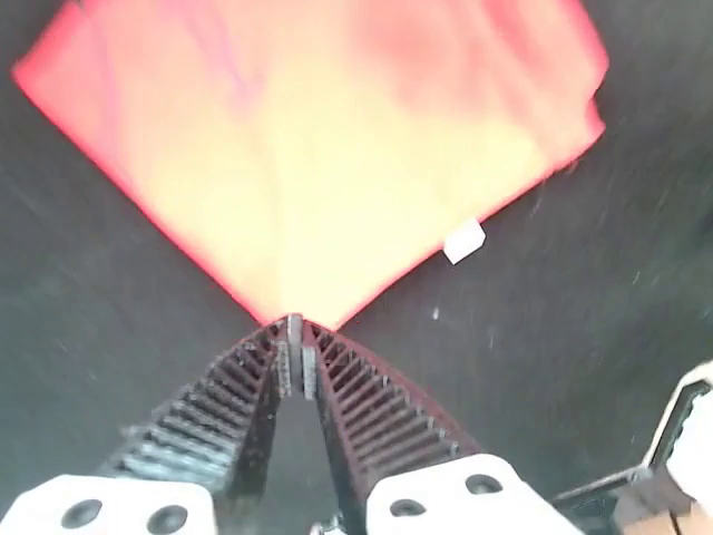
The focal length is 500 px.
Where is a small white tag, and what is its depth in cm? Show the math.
Position in the image: (466, 240)
Opposite edges: (444, 253), (481, 228)
Apparent span = √((481 − 444)² + (253 − 228)²) = 45 px
True span ≈ 1.8 cm
Distance = focal length × true span ÷ apparent span = 500 × 1.8 ÷ 45 = 20.0 cm
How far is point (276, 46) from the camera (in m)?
0.19
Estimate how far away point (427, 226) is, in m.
0.21
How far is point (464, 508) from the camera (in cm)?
7.2
